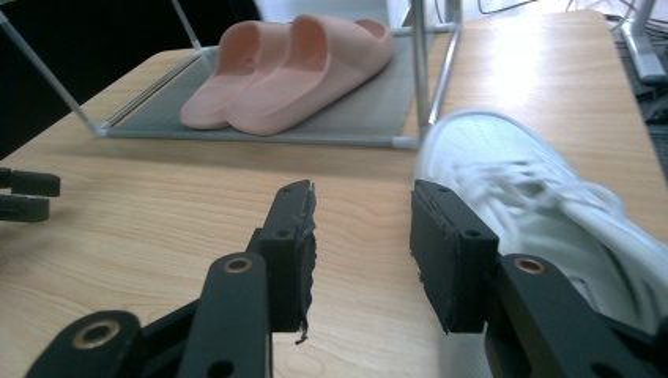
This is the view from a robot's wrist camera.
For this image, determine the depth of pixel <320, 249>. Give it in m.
0.264 meters
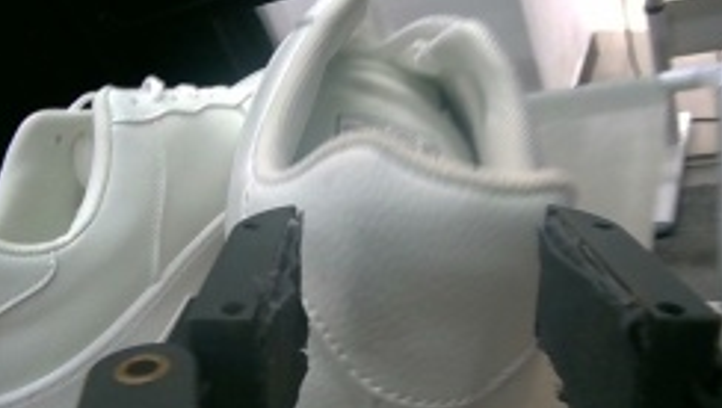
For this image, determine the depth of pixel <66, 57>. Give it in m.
1.438 meters
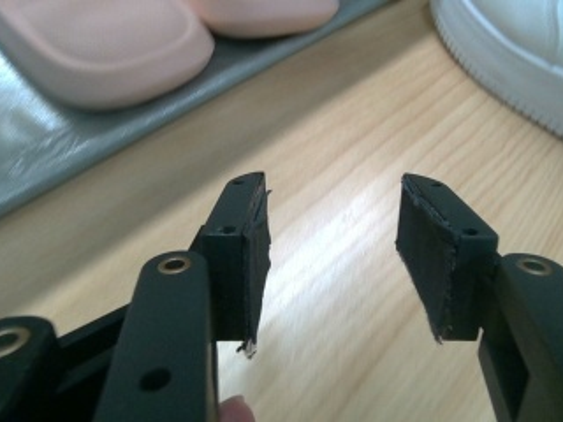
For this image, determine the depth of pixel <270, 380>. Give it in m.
0.135 meters
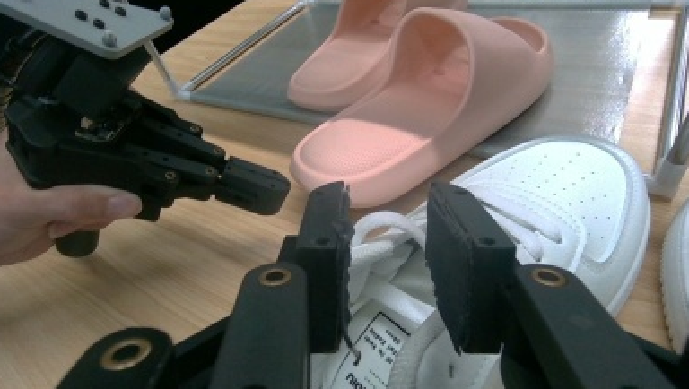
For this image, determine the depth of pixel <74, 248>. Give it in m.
0.250 meters
